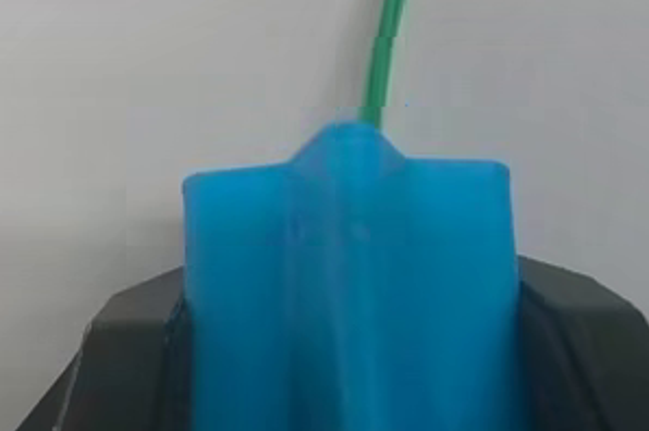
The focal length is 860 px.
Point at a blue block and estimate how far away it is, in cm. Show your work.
Position in the image: (349, 271)
Opposite edges: (188, 297), (517, 286)
Apparent size = √((517 - 188)² + (297 - 286)²) = 329 px
Actual size ≈ 3.2 cm
Depth = focal length × actual size / apparent size = 860 × 3.2 / 329 = 8.4 cm
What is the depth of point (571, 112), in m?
0.110
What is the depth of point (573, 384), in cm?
6.9
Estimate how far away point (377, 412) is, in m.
0.072
